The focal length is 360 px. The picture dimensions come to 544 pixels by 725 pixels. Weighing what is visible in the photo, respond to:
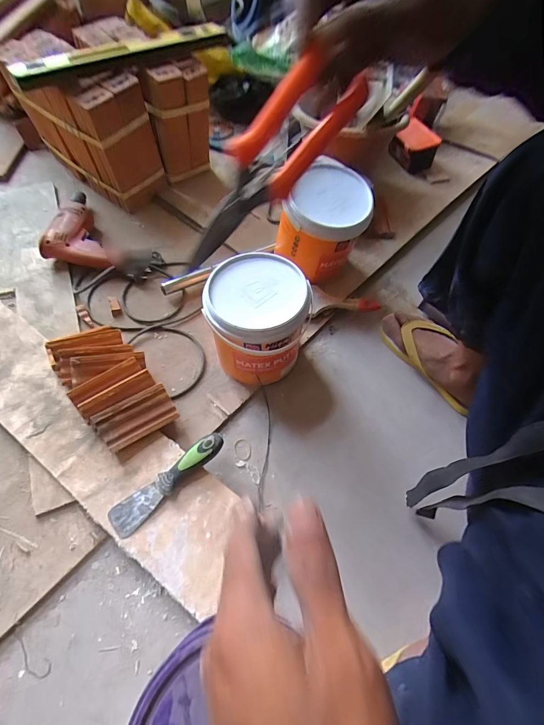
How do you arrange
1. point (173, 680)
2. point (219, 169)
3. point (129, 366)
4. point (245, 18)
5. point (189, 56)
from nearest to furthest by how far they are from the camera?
point (173, 680) < point (129, 366) < point (189, 56) < point (219, 169) < point (245, 18)

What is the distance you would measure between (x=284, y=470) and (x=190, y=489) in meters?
0.145

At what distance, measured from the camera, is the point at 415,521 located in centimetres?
52.2

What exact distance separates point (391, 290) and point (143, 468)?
0.580 m

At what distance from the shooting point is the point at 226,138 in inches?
39.30

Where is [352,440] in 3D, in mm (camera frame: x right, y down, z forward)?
(133, 128, 587)

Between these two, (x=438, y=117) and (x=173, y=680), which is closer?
(x=173, y=680)

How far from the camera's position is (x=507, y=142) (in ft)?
3.837

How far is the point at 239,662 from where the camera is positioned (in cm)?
12.2

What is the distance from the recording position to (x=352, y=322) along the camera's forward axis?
2.308ft

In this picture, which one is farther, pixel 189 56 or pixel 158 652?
pixel 189 56

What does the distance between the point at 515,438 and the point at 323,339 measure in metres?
0.383

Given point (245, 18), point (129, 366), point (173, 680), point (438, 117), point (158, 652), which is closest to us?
point (173, 680)

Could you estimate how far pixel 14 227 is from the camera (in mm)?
800

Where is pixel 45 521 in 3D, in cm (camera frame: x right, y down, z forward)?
(-32.0, 22.5, 50.6)

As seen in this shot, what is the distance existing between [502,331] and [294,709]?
1.162 feet

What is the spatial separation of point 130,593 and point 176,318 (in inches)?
17.66

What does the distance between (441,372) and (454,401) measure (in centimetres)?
5.3

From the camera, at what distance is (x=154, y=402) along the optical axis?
55.3 cm

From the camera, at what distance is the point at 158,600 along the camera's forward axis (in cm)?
47.0

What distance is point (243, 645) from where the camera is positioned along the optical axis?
0.125 meters

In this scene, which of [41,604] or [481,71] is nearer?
[481,71]

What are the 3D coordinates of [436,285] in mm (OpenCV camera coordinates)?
(221, -103, 483)
